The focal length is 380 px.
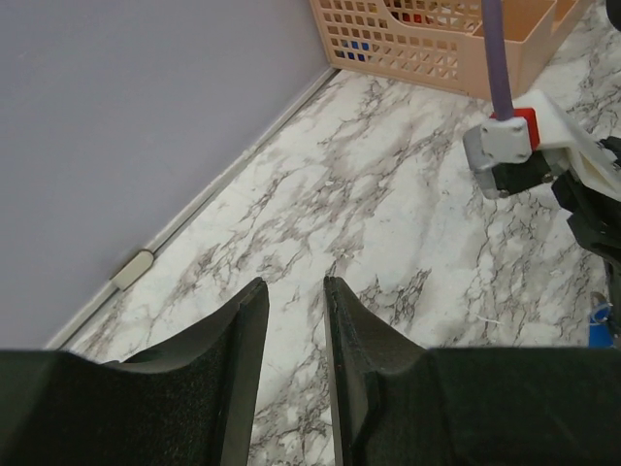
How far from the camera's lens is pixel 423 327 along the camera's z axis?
372mm

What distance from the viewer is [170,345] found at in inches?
3.23

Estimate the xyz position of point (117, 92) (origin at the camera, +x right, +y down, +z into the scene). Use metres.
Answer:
(-0.233, -0.173, 0.448)

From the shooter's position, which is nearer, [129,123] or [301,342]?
[301,342]

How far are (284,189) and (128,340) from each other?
281 mm

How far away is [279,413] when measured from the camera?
0.371 meters

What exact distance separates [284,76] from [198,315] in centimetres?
39.6

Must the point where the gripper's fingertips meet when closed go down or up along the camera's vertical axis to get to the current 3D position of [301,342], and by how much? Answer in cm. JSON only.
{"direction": "down", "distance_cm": 9.2}

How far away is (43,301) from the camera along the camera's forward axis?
0.493 metres

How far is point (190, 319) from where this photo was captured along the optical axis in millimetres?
464

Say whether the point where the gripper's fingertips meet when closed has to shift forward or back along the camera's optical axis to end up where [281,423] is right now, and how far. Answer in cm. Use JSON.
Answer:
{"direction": "forward", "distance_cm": 21.6}

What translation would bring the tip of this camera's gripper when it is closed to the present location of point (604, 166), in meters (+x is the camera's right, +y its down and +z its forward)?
(0.145, -0.052, 0.029)

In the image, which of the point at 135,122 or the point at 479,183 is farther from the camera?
the point at 135,122

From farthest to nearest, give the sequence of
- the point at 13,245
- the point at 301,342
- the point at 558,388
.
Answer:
1. the point at 13,245
2. the point at 301,342
3. the point at 558,388

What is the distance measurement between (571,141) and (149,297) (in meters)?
0.490

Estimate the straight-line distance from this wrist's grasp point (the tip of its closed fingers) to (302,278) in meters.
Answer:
0.298

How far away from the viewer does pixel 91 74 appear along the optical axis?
0.421m

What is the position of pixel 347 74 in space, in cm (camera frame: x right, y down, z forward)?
(5.6, -27.3, 63.1)

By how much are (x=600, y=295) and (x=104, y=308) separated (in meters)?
0.578

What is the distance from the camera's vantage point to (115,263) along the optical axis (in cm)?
54.4

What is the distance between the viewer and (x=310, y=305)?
1.389 feet

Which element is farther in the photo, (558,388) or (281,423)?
(281,423)

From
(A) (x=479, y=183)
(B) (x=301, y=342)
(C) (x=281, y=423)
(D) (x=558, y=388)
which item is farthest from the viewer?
(B) (x=301, y=342)

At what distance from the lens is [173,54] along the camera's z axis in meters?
0.474

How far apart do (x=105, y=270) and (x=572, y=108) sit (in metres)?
0.647

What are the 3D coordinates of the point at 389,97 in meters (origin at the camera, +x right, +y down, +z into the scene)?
(0.113, -0.210, 0.568)

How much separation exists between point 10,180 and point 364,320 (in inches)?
18.61
